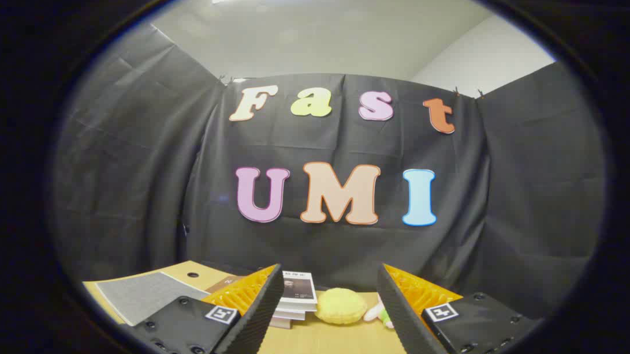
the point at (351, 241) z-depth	833 mm
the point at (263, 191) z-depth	982 mm
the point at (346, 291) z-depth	492 mm
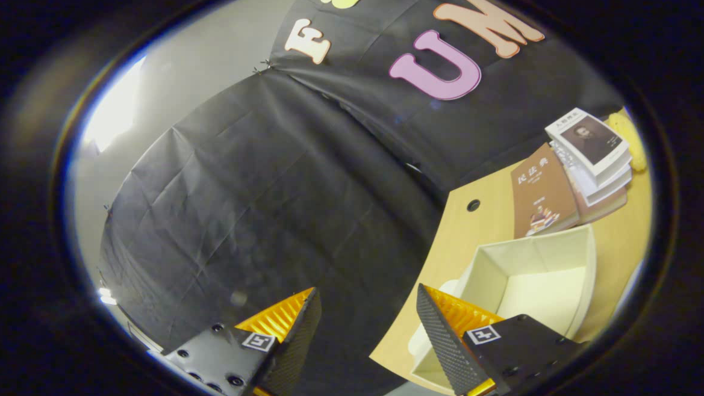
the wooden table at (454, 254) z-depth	557 mm
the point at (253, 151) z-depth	767 mm
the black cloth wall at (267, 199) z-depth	724 mm
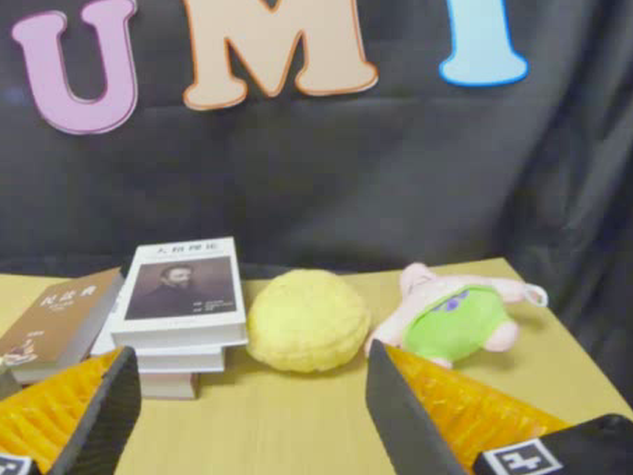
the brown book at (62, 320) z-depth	591 mm
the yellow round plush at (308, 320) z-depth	560 mm
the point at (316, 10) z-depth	749 mm
